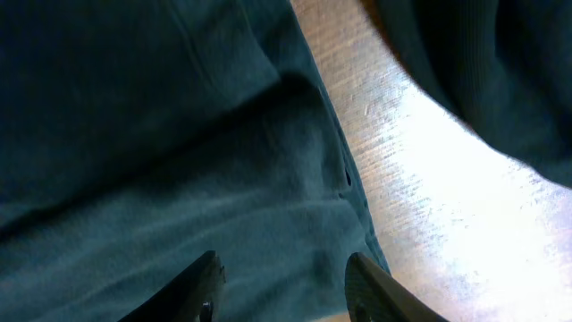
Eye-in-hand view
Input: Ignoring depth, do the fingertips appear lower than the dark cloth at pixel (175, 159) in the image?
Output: Yes.
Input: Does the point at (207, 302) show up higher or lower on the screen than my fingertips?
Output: Lower.
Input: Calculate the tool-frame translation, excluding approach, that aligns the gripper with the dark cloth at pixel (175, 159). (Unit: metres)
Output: 0.045 left / 0.021 up
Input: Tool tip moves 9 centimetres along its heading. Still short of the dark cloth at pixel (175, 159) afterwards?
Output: No.
